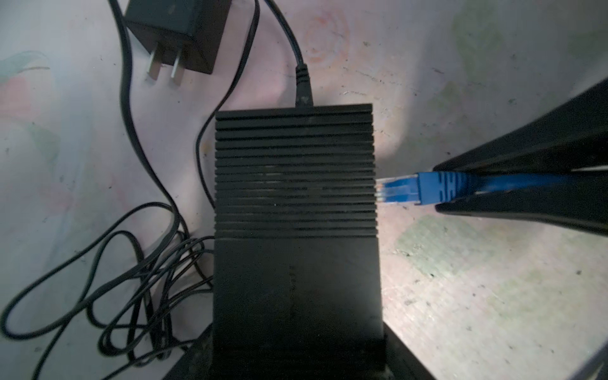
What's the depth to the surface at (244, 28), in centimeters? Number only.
12.4
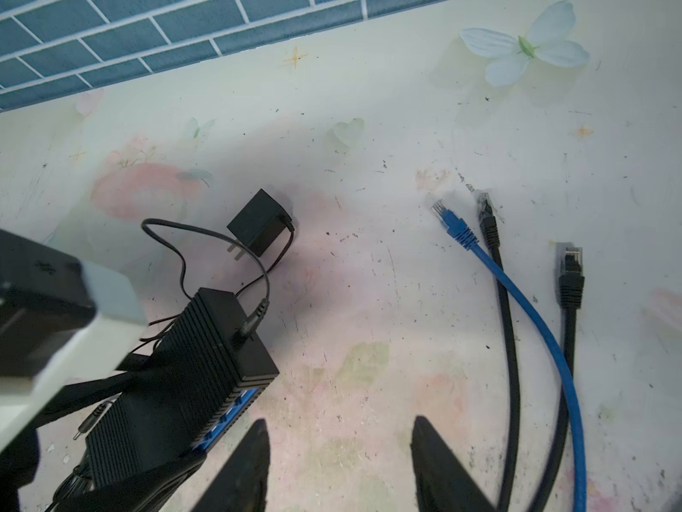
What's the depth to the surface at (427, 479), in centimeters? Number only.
7.3
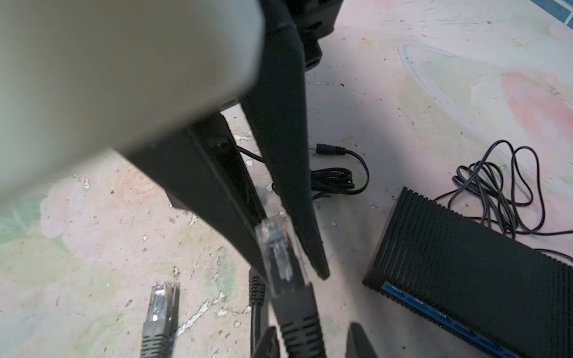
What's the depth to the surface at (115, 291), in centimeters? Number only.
20.5
